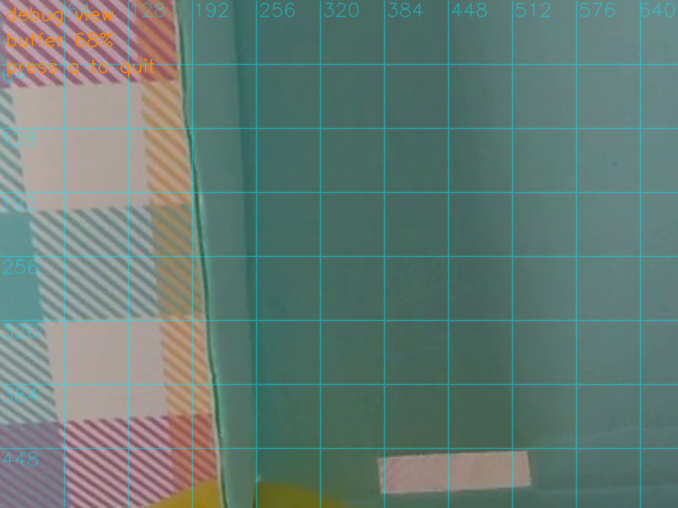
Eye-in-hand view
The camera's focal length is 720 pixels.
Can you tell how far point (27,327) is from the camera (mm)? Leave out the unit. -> 518
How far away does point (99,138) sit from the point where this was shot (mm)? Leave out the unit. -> 481
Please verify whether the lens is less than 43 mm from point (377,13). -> Nope
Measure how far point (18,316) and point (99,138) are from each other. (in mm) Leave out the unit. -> 152
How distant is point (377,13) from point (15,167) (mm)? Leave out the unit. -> 440
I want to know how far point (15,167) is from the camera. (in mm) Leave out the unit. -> 477
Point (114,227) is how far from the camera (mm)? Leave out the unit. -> 504
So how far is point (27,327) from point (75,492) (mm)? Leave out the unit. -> 154
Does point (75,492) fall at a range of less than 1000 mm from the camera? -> Yep
